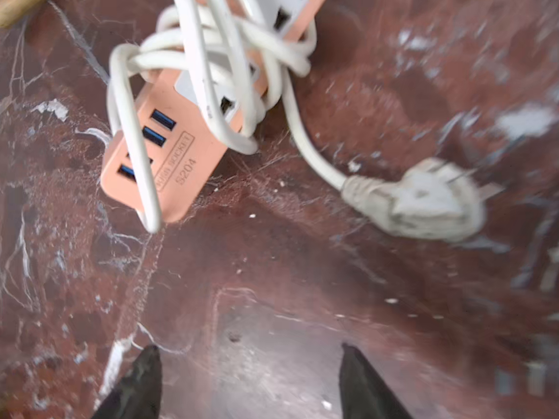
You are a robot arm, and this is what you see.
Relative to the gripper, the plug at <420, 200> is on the right.
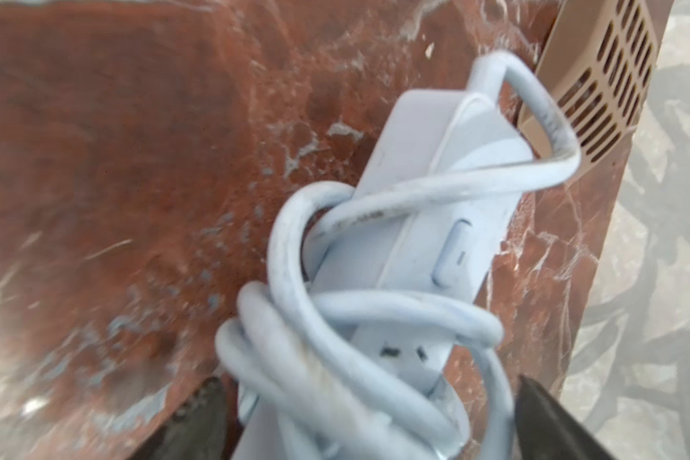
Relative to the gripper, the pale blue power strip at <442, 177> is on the right.
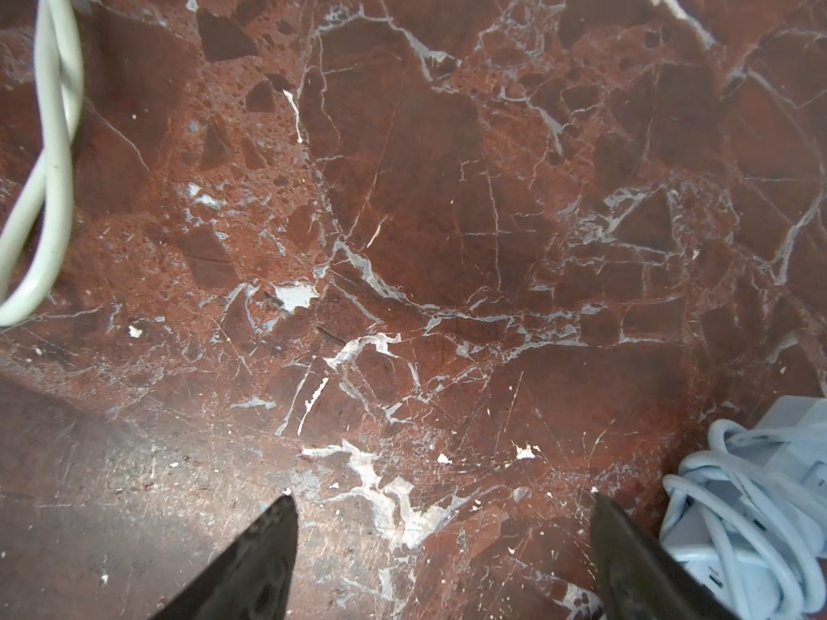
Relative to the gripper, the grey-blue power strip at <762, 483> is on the right.
